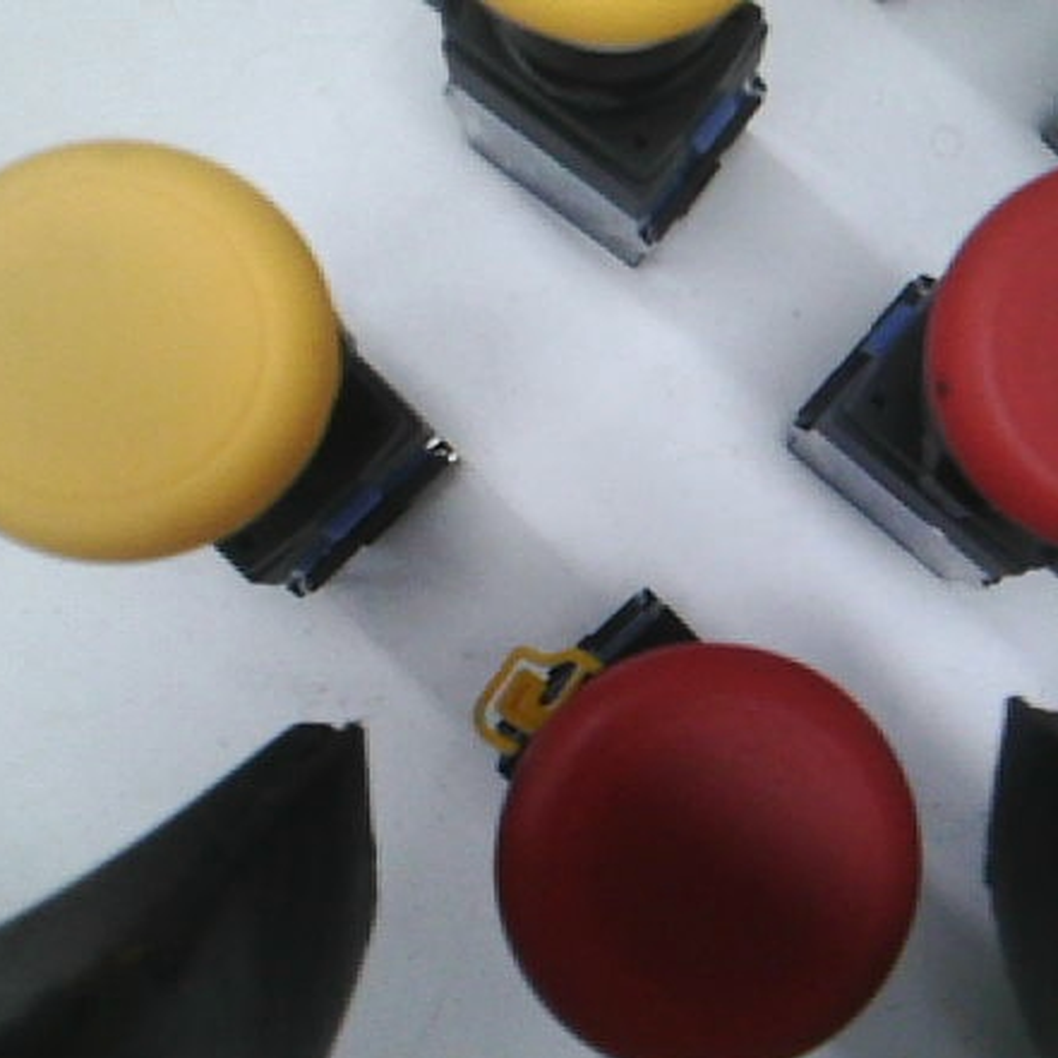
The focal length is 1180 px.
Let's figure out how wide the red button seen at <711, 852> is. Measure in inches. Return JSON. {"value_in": 1.5}
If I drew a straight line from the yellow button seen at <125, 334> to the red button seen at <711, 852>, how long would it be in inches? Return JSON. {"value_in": 2.7}
